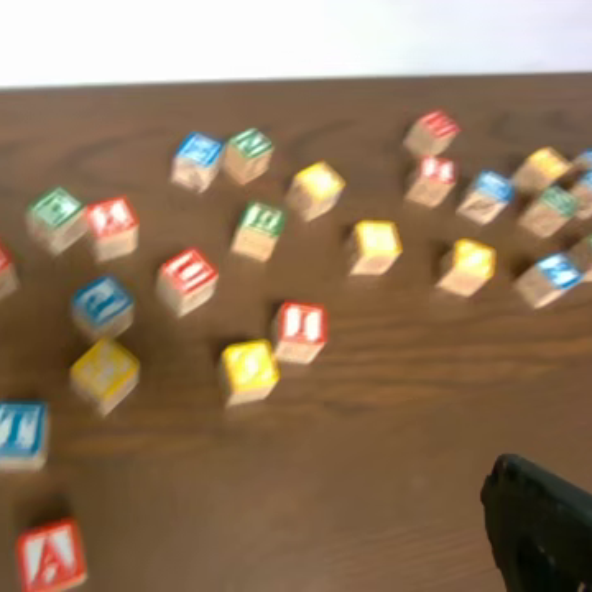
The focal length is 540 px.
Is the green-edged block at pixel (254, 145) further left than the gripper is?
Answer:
No
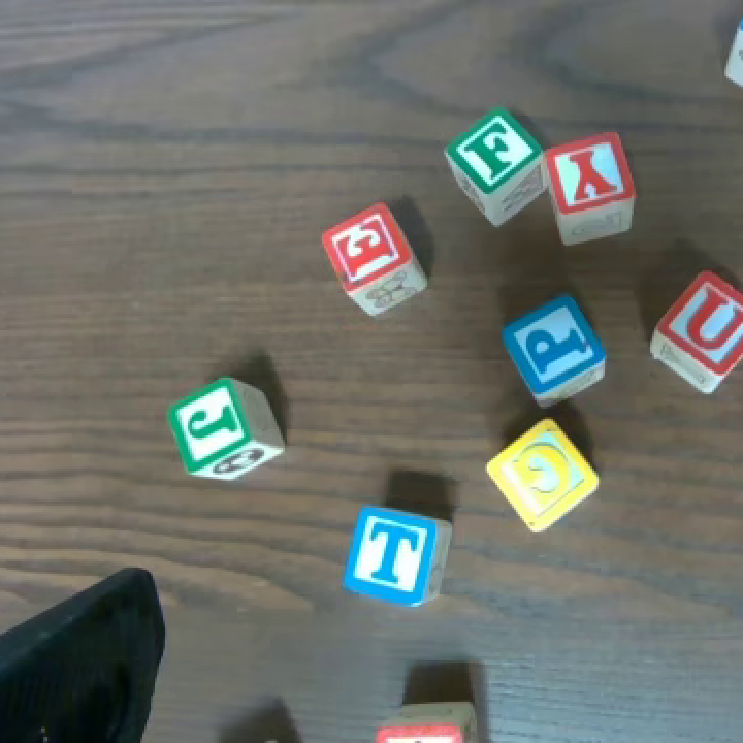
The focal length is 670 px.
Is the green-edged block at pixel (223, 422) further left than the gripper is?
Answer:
Yes
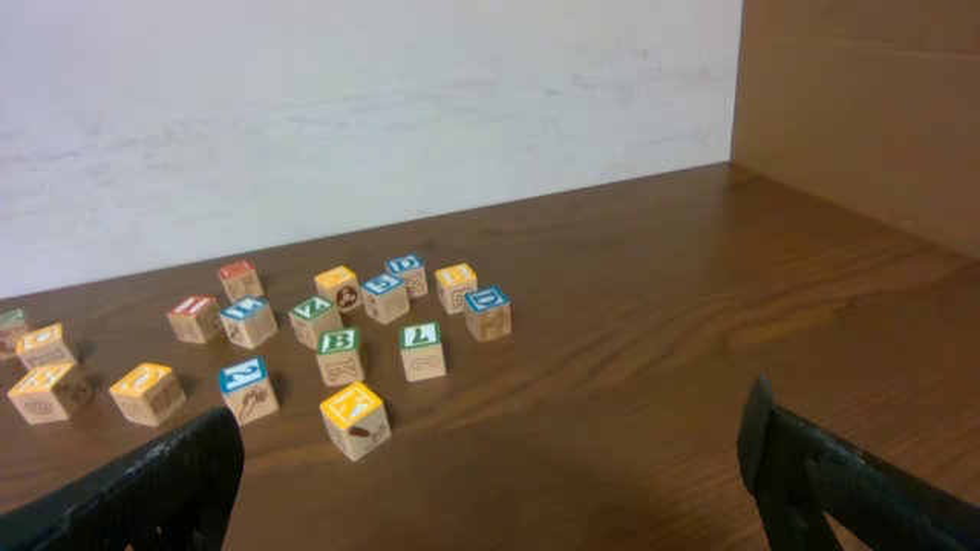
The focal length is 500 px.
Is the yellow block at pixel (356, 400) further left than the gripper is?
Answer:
Yes
